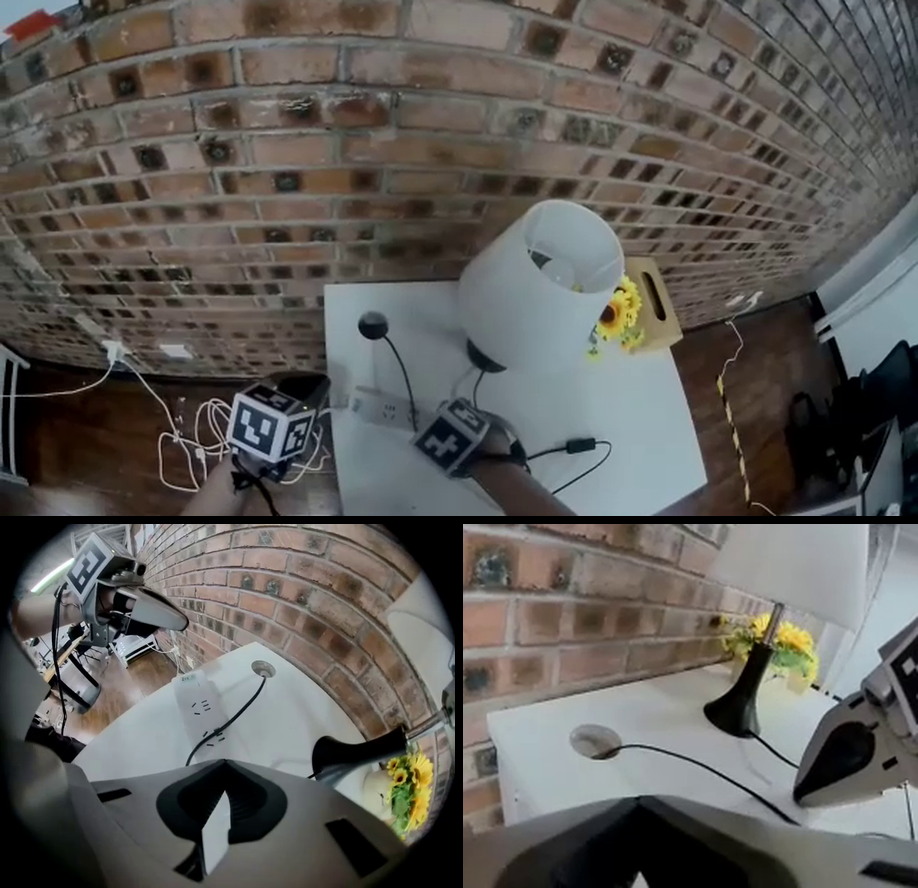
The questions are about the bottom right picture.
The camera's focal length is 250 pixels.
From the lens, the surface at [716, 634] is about 59.3 centimeters away.
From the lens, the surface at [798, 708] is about 57.8 centimeters away.
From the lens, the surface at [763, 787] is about 30.3 centimeters away.
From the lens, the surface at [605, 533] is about 23.0 centimeters away.
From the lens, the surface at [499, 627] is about 19.2 centimeters away.
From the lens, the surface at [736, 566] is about 25.2 centimeters away.
